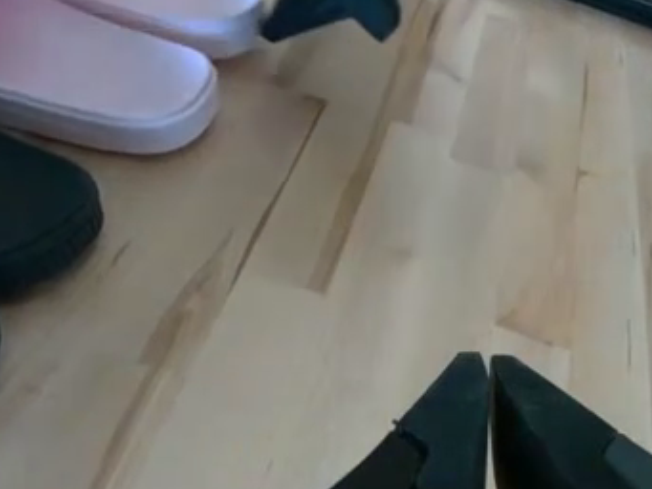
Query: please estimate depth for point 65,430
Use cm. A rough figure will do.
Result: 27cm
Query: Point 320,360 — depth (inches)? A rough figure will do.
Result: 12in
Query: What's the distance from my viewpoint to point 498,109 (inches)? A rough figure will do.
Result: 18in
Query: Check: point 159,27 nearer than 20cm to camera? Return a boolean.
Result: false
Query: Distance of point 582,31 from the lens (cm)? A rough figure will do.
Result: 57cm
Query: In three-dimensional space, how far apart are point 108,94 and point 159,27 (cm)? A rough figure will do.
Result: 7cm
